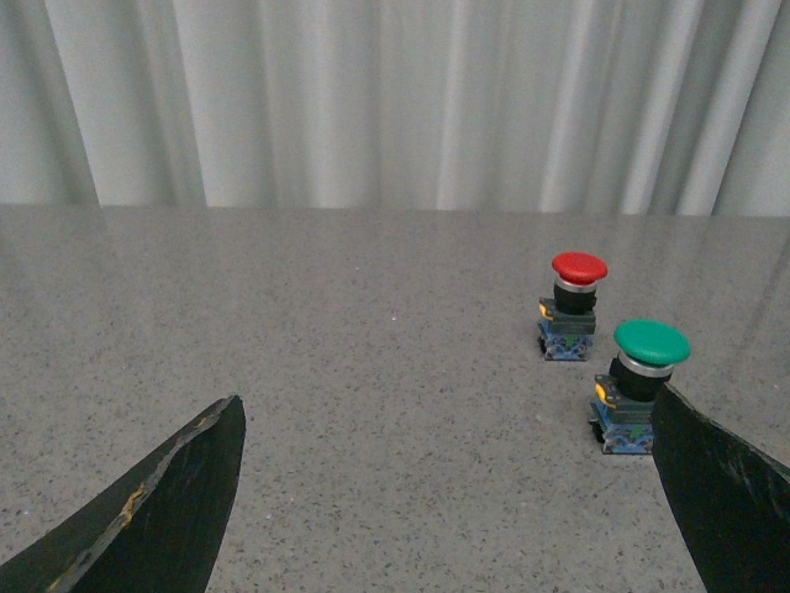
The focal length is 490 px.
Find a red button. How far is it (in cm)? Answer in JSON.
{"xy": [577, 268], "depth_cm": 34.2}
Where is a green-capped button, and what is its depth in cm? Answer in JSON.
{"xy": [651, 342], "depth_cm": 26.5}
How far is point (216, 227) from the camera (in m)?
0.62
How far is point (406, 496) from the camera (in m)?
0.27
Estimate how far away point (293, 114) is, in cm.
64.2
